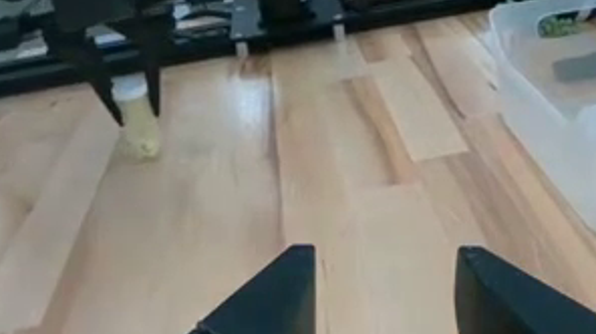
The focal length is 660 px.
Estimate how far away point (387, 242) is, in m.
0.381
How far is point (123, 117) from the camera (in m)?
0.511
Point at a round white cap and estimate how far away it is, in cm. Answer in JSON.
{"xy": [127, 85], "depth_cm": 50.3}
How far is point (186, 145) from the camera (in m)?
0.537
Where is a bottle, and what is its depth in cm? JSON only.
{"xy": [141, 131], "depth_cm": 51.7}
